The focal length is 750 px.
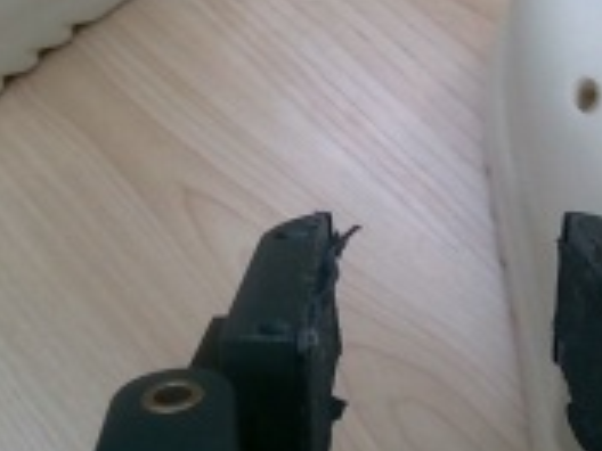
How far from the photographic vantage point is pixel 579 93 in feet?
0.590

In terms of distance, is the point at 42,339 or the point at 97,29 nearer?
the point at 42,339

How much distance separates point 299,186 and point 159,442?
0.582 ft

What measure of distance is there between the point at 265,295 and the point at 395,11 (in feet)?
0.643

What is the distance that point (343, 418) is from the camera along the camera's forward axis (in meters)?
0.207

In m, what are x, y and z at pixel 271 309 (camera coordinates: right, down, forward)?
(-0.003, 0.009, 0.082)

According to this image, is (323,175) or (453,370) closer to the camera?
(453,370)

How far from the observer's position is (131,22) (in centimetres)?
28.6

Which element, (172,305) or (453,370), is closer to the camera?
(453,370)

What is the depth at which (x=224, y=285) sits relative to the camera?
233 mm

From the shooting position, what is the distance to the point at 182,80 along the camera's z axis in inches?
10.60

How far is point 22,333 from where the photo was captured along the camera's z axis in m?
0.244

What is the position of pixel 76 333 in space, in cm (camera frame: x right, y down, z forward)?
(-6.8, 3.3, 23.9)

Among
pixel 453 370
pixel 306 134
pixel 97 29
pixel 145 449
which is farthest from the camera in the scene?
pixel 97 29

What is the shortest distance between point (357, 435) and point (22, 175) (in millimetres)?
149

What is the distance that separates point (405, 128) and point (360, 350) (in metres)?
0.074

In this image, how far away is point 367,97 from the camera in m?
0.248

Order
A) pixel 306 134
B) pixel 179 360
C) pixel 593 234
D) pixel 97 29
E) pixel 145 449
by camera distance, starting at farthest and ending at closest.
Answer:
pixel 97 29
pixel 306 134
pixel 179 360
pixel 593 234
pixel 145 449

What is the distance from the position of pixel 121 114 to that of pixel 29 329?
0.079 meters

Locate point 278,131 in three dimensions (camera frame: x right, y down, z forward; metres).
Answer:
(-0.007, -0.031, 0.251)

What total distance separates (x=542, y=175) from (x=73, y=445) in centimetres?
15.4

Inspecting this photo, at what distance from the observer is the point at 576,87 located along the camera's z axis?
178mm

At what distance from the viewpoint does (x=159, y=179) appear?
0.255 metres
